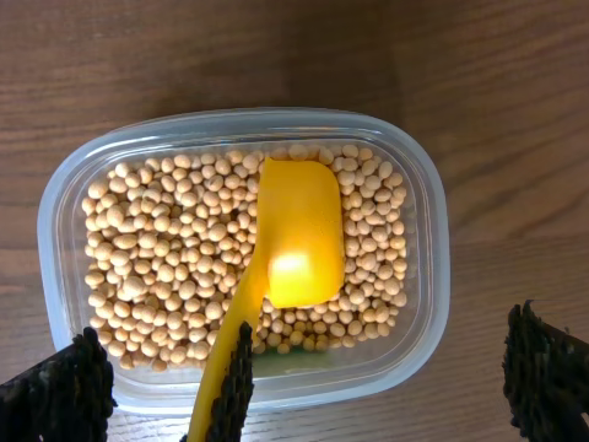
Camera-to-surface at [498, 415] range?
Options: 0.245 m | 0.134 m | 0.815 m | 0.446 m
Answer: 0.245 m
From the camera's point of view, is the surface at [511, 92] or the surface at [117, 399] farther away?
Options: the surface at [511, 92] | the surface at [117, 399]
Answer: the surface at [511, 92]
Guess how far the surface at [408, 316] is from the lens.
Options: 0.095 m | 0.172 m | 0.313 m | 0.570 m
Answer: 0.172 m
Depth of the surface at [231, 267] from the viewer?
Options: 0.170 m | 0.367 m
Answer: 0.170 m
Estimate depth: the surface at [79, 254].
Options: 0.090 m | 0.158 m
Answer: 0.158 m
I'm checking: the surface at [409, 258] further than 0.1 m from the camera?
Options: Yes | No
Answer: Yes
